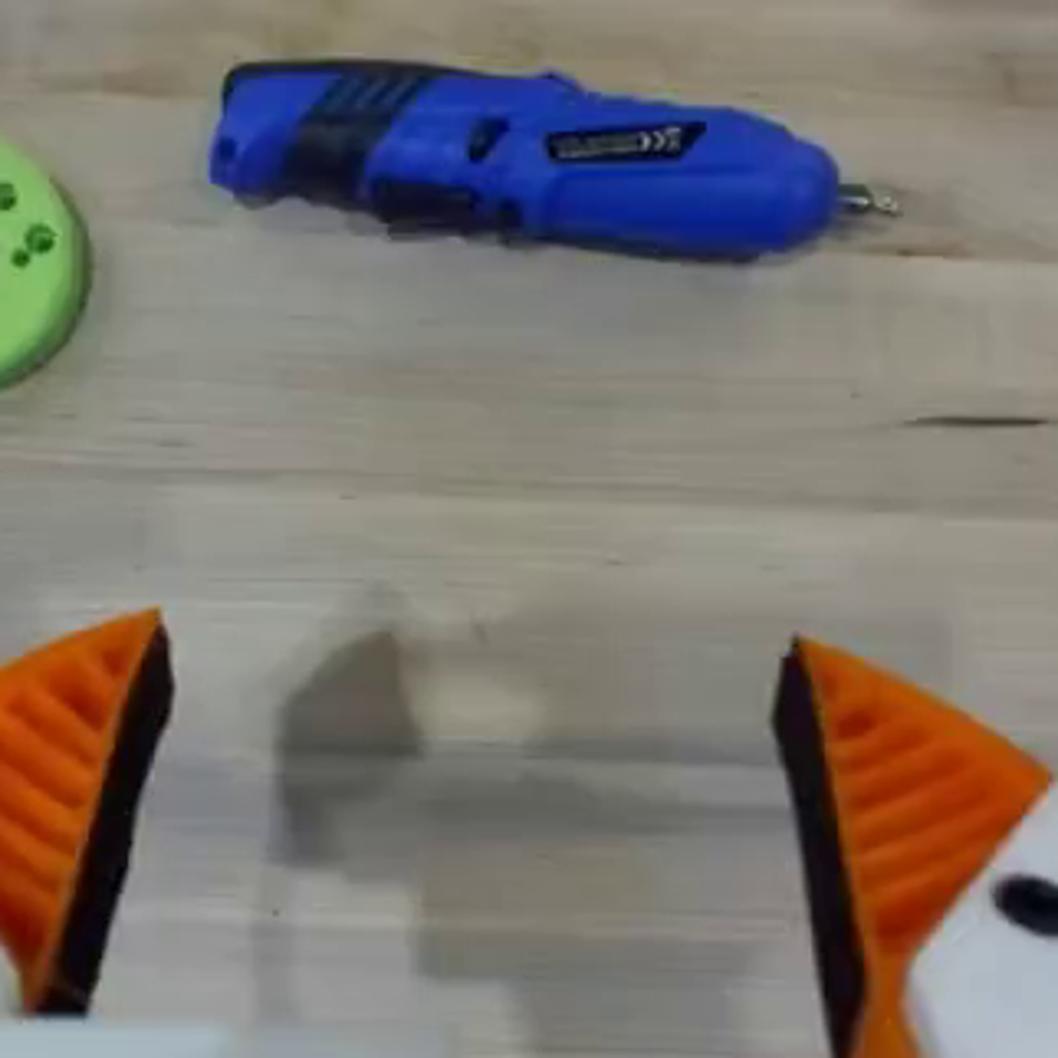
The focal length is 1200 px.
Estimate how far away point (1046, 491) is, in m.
0.42
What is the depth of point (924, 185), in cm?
42.8
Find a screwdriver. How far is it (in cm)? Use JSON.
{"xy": [514, 165], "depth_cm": 38.4}
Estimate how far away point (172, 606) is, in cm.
41.0
